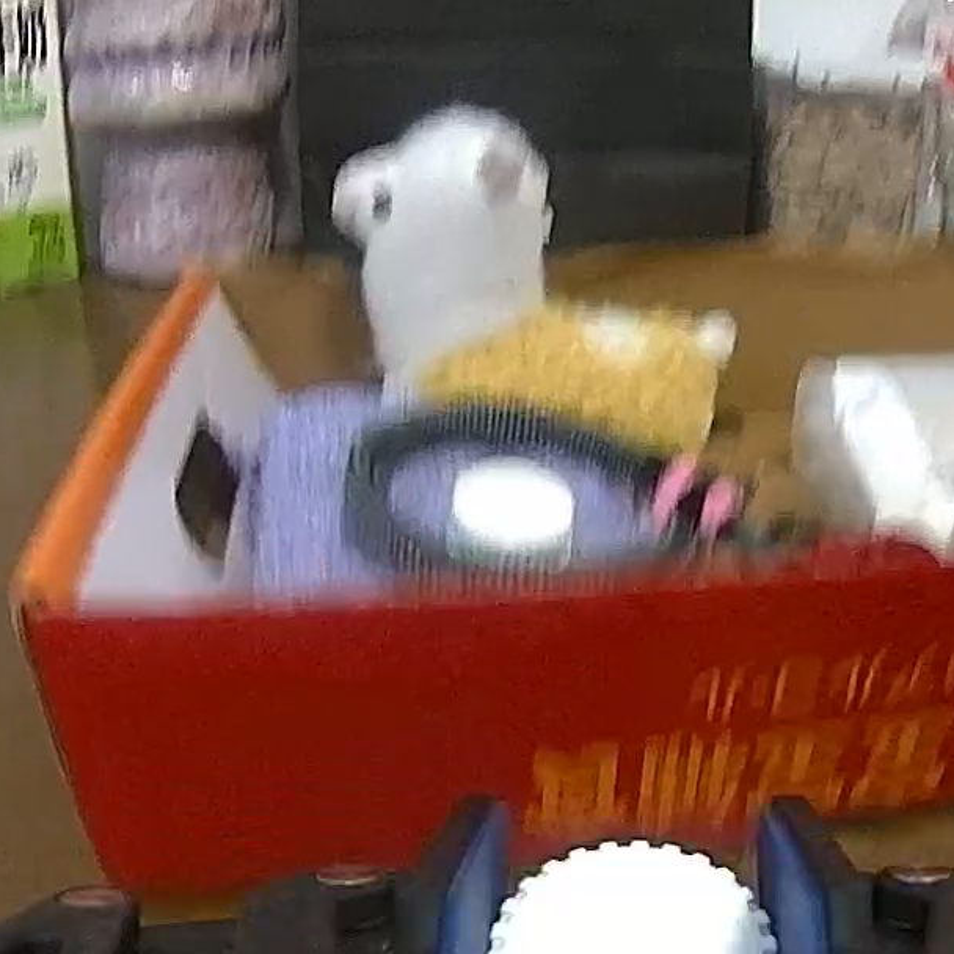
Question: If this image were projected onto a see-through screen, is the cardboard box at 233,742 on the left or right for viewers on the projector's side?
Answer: left

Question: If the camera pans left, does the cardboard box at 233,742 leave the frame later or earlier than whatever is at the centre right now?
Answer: later

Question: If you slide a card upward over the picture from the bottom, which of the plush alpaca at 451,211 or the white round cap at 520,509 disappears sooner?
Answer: the white round cap

